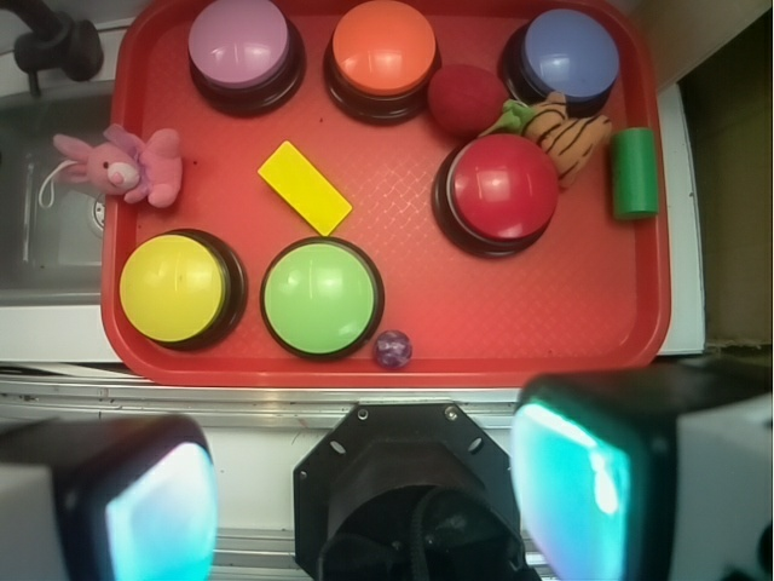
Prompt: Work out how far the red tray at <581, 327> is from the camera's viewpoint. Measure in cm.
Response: About 29 centimeters

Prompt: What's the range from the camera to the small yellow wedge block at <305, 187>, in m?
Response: About 0.28 meters

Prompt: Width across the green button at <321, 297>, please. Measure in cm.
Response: About 8 centimeters

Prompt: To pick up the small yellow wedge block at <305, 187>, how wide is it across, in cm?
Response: About 3 centimeters

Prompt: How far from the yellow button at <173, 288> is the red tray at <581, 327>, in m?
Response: About 0.29 meters

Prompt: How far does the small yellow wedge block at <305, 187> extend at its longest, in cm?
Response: About 7 centimeters

